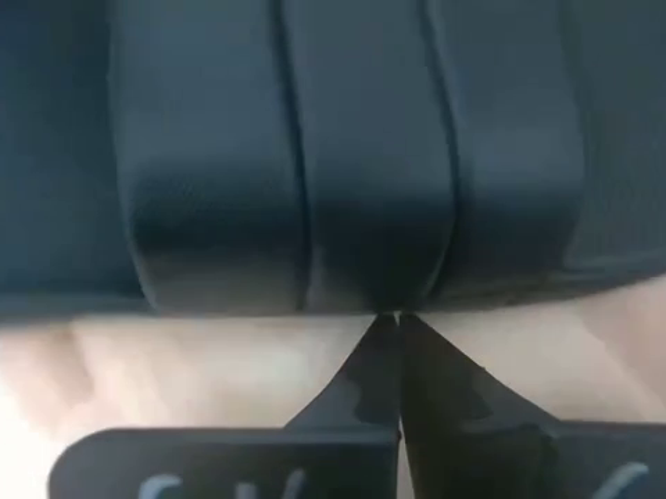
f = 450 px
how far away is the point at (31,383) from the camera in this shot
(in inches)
It's roughly 4.6in from the lens.
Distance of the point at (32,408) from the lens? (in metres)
That's 0.116m.
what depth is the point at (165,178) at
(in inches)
It's about 2.9in away.
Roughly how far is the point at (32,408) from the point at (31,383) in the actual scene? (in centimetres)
Roughly 0.6cm.
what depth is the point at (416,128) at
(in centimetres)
It's 7.6cm away.
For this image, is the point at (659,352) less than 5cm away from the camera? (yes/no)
no
